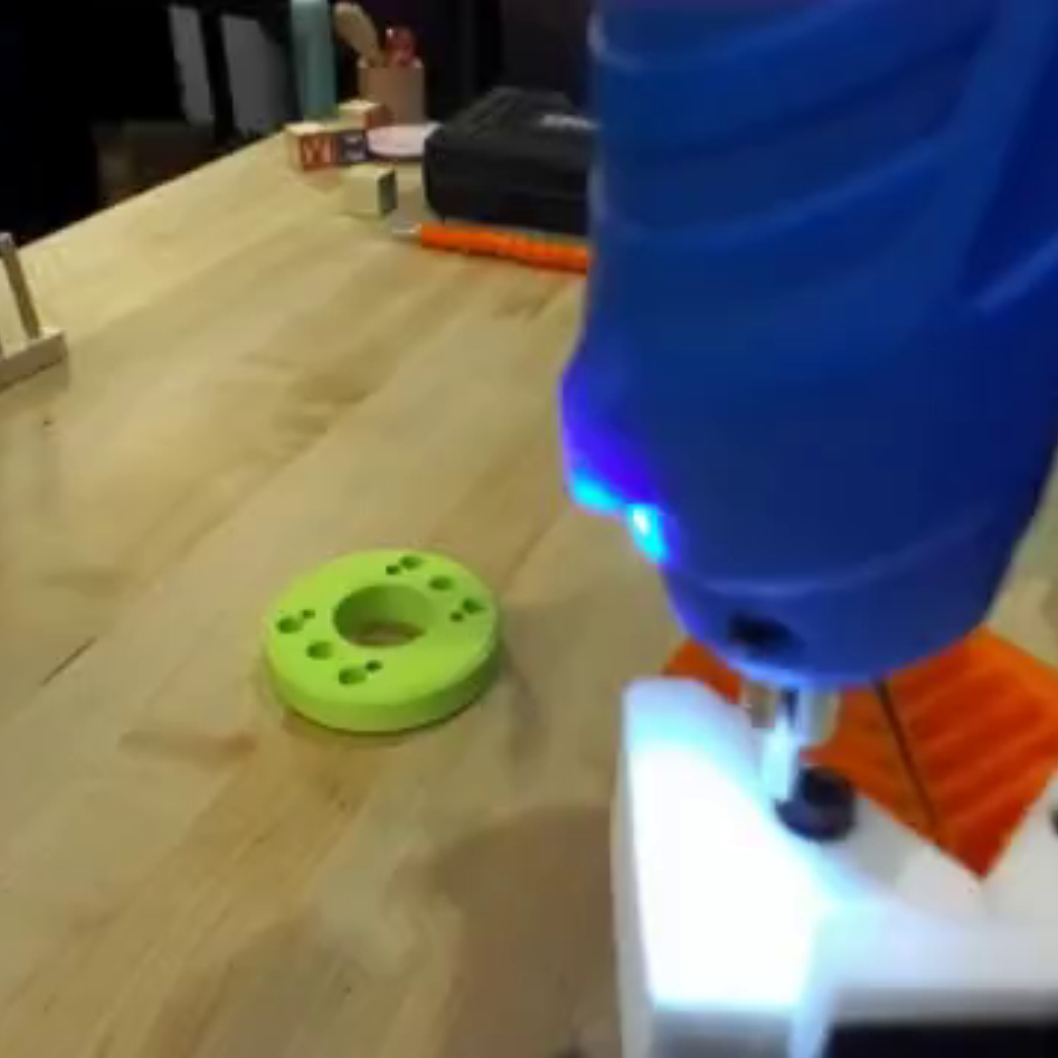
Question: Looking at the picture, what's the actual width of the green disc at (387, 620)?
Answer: Approximately 84 mm.

